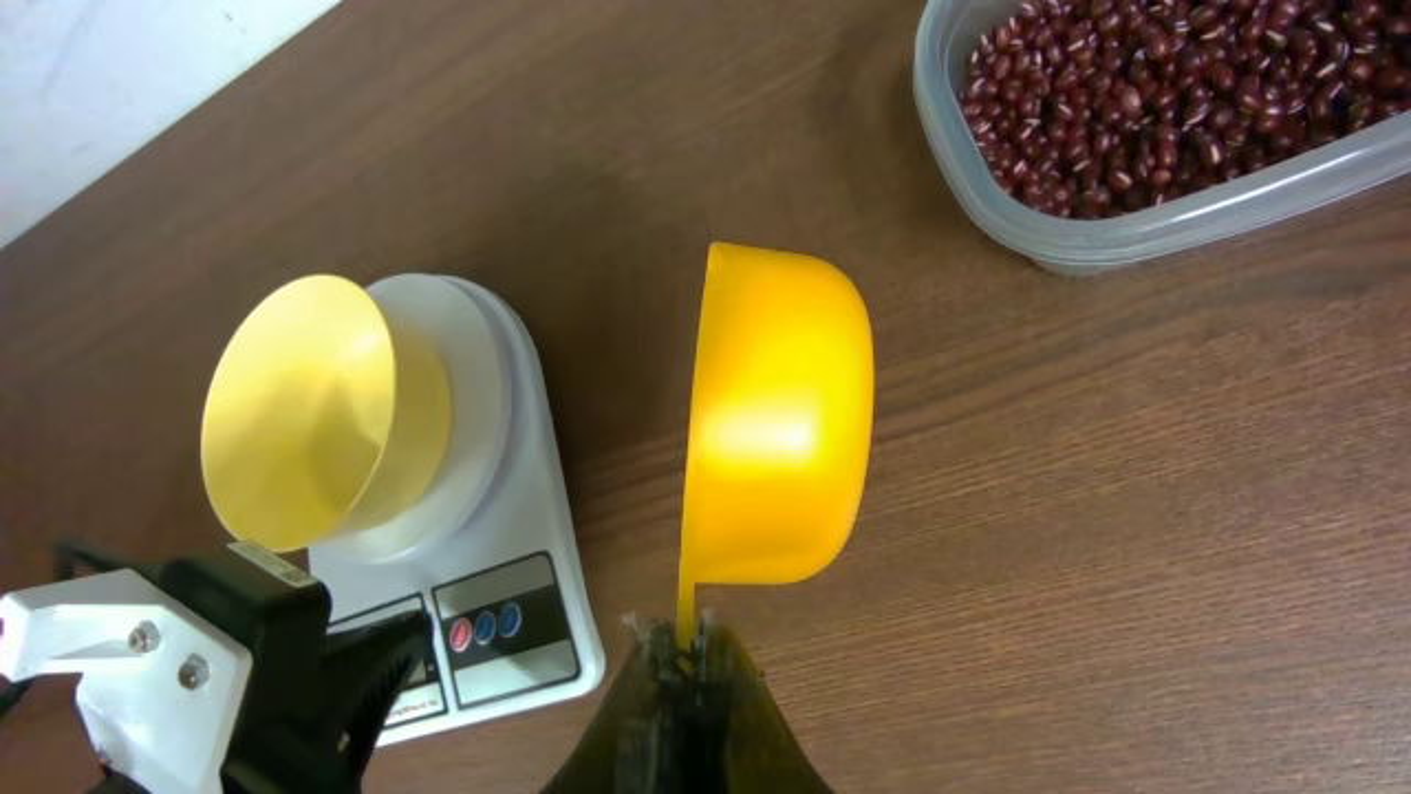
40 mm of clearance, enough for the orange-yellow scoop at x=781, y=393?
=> yes
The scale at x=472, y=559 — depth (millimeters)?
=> 324 mm
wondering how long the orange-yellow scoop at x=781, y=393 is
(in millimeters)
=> 47 mm
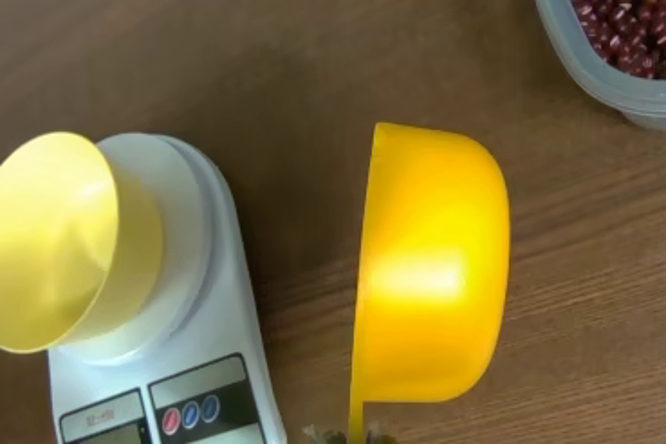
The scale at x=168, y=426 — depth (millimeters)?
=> 330 mm
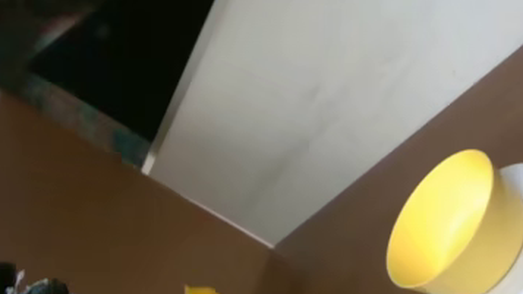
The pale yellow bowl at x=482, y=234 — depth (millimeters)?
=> 307 mm
